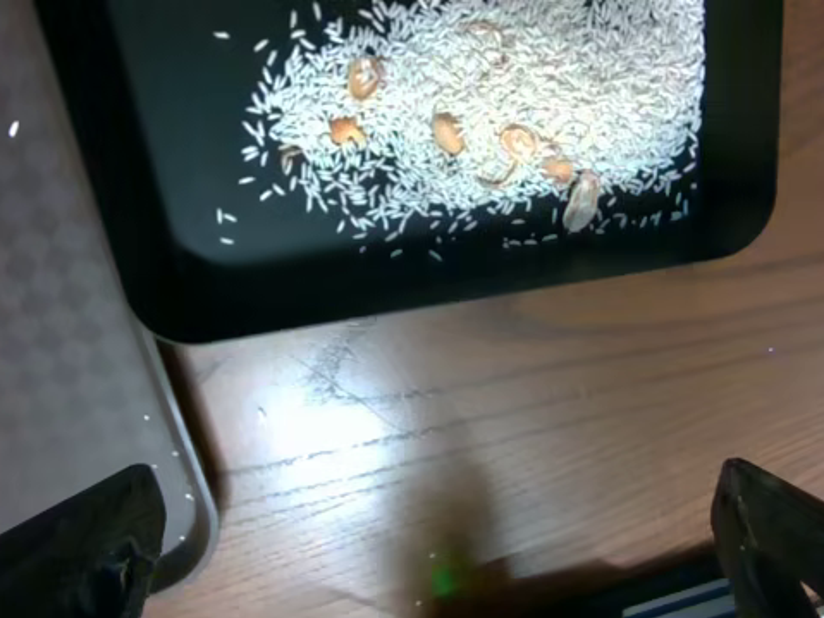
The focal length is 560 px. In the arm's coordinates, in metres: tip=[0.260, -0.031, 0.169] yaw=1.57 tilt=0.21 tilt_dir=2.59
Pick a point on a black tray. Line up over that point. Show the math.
Black tray: at (159, 80)
Spot straight below the gripper: (388, 298)
Error right in the picture ≈ -0.094 m
Error up in the picture ≈ 0.093 m
Picture right, in the arm's axes = (cos(yaw), sin(yaw)) = (cos(1.57), sin(1.57)) = (0.001, 1.000)
Picture up, in the arm's axes = (-sin(yaw), cos(yaw)) = (-1.000, 0.001)
Move = error right × picture right + error up × picture up = -0.094 × (0.001, 1.000) + 0.093 × (-1.000, 0.001) = (-0.093, -0.094) m
New position = tip + move = (0.260, -0.031) + (-0.093, -0.094) = (0.167, -0.125) m
Length of the move = √((-0.093)² + (-0.094)²) = 0.132 m
Lined up to begin with (within 0.02 m)? 0.132 ≥ 0.02, so no
